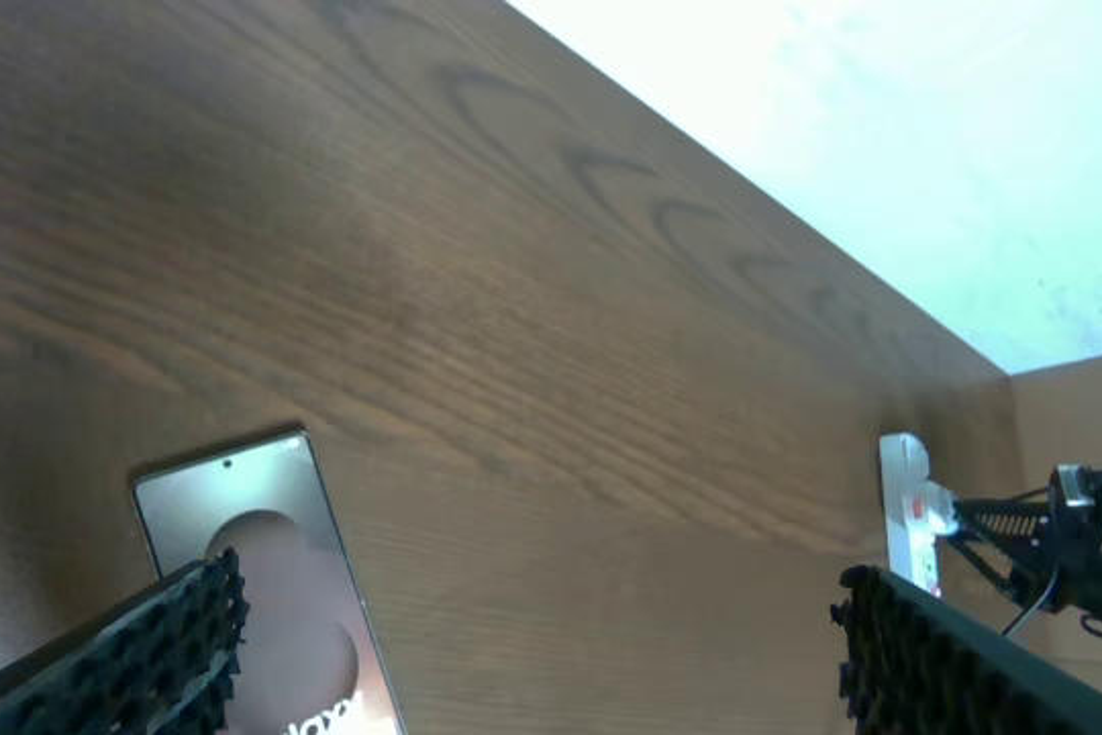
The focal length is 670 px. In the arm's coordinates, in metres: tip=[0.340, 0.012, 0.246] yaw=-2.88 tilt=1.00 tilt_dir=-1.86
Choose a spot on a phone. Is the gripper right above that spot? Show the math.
Phone: at (239, 499)
Spot straight below the gripper: (179, 600)
Error right in the image ≈ 0.017 m
Error up in the image ≈ 0.045 m
Image right, in the arm's axes = (cos(yaw), sin(yaw)) = (cos(-2.88), sin(-2.88)) = (-0.966, -0.259)
Image up, in the arm's axes = (-sin(yaw), cos(yaw)) = (0.259, -0.966)
Move = error right × image right + error up × image up = 0.017 × (-0.966, -0.259) + 0.045 × (0.259, -0.966) = (-0.005, -0.048) m
Target = tip + move = (0.340, 0.012) + (-0.005, -0.048) = (0.335, -0.036) m
Distance to move = √((-0.005)² + (-0.048)²) = 0.048 m
Lined up (within 0.02 m)? 0.048 ≥ 0.02, so no
